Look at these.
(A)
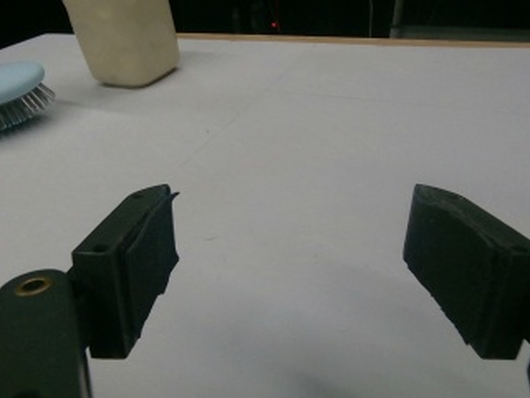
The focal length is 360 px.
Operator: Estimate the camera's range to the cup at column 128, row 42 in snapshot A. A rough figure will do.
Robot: Approximately 34 centimetres.
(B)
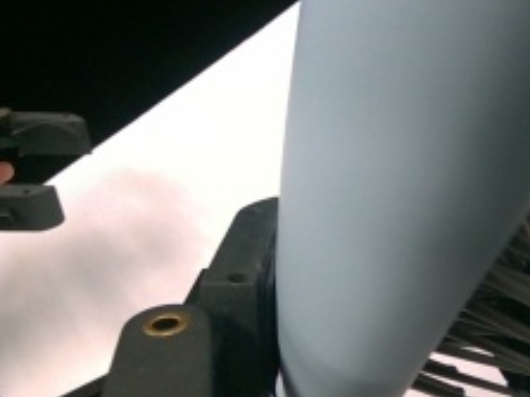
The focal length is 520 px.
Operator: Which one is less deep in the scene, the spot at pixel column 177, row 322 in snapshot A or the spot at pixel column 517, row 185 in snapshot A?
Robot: The spot at pixel column 177, row 322 in snapshot A.
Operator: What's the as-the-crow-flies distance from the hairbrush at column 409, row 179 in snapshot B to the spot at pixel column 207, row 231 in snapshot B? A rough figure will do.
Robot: Best guess: 33 centimetres.
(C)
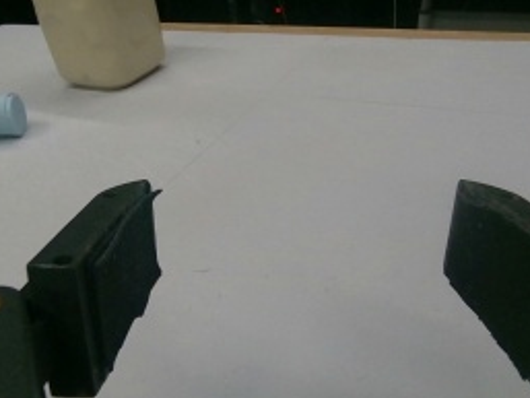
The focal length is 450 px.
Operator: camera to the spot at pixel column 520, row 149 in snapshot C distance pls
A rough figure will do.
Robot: Looks like 25 centimetres.
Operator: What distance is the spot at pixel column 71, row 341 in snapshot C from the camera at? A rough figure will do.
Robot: Close to 7 centimetres.
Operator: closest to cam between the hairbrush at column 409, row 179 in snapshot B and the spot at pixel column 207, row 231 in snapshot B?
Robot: That's the hairbrush at column 409, row 179 in snapshot B.
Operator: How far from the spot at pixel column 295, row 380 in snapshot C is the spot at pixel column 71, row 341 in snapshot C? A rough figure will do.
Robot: Roughly 10 centimetres in a straight line.
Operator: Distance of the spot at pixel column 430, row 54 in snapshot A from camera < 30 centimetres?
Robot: No.
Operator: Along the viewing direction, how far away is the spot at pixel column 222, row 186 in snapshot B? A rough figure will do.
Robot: Roughly 40 centimetres.
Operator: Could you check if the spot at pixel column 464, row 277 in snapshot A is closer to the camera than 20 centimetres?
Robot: Yes.
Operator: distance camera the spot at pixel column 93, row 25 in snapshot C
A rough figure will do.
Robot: Its depth is about 35 centimetres.
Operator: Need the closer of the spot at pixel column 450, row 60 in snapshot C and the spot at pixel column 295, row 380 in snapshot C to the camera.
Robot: Pretty sure it's the spot at pixel column 295, row 380 in snapshot C.
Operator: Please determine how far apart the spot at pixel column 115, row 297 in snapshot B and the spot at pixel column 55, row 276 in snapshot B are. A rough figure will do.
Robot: Straight line: 7 centimetres.
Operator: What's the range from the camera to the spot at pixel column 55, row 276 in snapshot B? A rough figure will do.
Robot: About 40 centimetres from the camera.
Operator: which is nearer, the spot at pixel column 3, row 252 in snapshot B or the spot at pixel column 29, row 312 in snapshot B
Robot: The spot at pixel column 29, row 312 in snapshot B is in front.
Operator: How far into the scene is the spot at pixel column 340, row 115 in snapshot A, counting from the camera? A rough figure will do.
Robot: Looks like 28 centimetres.
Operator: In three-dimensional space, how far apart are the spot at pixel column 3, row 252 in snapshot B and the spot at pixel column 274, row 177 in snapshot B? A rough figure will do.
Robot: Close to 24 centimetres.
